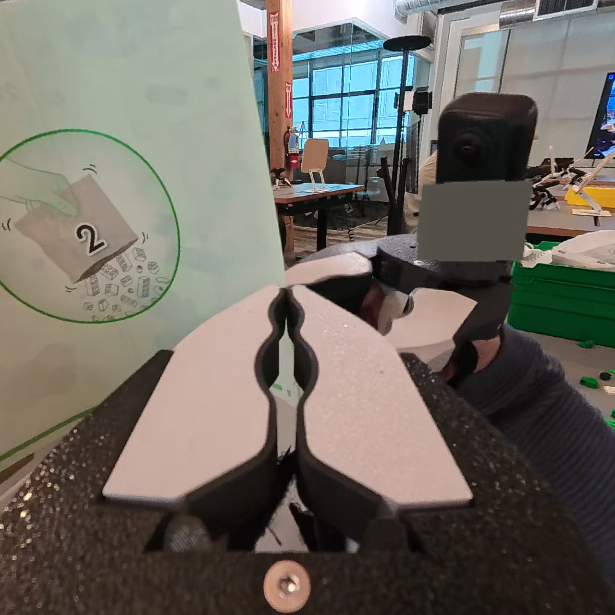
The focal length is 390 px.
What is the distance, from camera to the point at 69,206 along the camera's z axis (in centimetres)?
15.1

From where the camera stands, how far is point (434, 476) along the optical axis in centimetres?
6.8

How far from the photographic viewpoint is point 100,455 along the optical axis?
6.7cm

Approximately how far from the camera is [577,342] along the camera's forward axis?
69.4 cm

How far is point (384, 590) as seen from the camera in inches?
1.94

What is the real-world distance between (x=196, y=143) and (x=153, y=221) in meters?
0.035

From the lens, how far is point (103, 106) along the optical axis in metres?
0.140

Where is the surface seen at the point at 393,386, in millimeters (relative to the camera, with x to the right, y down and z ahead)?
(19, 18, 87)

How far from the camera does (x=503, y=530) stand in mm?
61

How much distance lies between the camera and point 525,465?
0.236 feet

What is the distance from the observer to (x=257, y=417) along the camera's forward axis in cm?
7.7

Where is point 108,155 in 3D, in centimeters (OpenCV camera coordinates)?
(-7.6, -5.8, 14.5)

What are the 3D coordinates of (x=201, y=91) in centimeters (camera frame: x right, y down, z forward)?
(-3.8, -7.5, 13.5)

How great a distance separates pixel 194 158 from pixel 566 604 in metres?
0.151
